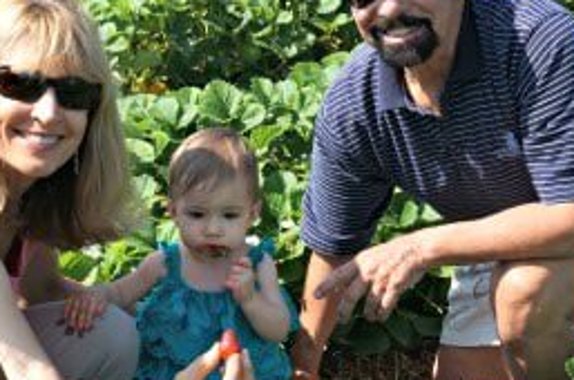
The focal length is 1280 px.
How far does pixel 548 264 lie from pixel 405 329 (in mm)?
606

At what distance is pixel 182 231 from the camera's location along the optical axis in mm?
2999

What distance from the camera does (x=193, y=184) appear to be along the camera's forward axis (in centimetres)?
290

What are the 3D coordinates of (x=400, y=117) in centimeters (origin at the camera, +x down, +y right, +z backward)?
(-18, 29, -326)

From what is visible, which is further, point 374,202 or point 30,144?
point 374,202

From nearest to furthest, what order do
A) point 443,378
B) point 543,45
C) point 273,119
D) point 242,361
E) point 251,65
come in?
point 242,361 → point 543,45 → point 443,378 → point 273,119 → point 251,65

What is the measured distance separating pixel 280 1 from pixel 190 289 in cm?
289

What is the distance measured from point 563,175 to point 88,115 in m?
1.17

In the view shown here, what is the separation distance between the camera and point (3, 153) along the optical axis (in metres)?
2.75

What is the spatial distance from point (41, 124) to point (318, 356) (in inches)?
42.0

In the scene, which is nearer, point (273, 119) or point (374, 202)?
point (374, 202)

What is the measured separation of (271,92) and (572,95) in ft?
5.09

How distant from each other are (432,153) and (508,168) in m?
0.19

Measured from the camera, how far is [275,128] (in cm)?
416

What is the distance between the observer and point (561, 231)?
10.5 ft

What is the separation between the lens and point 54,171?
9.45ft

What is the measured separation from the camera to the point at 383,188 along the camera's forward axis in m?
3.47

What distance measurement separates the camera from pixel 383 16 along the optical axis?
3061 millimetres

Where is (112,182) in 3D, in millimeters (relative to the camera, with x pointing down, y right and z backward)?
(-18, -401, -2935)

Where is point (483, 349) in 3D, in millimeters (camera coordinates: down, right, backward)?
(440, 539, -3550)

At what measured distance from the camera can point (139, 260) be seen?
351 cm

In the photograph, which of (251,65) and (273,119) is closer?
(273,119)

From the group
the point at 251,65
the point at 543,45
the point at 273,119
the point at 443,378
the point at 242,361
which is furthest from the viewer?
the point at 251,65
